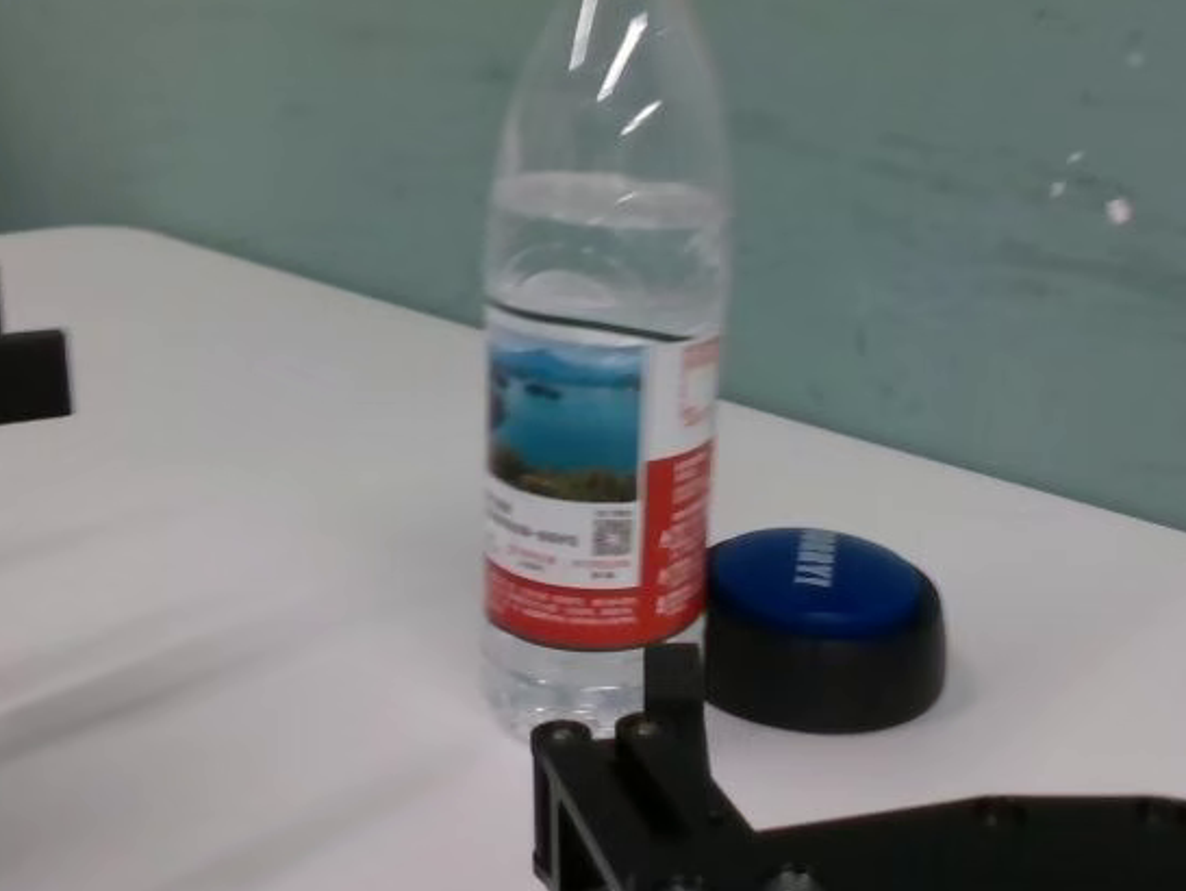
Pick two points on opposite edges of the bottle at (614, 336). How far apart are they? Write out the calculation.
True span ≈ 5.8 cm
Opposite edges: (487, 336), (717, 337)
Apparent span = sqrt((717 - 487)^2 + (337 - 336)^2) = 230 px
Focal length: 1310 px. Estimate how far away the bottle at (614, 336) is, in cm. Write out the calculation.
Depth = focal length * true span / apparent span = 1310 * 5.8 / 230 = 33.0 cm
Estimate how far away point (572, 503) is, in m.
0.33
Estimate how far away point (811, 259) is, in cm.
62.4
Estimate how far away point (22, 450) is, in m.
0.56
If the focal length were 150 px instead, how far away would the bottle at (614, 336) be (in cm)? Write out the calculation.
Depth = focal length * true span / apparent span = 150 * 5.8 / 230 = 3.8 cm
